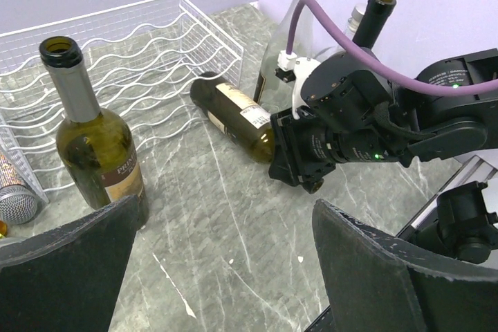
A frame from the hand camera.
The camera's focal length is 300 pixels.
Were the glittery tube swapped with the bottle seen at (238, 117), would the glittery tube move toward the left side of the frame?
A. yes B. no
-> B. no
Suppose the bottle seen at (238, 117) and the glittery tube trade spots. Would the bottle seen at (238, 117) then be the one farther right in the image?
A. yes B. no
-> B. no
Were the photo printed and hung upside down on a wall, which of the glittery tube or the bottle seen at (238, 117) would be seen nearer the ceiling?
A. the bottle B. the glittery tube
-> B. the glittery tube
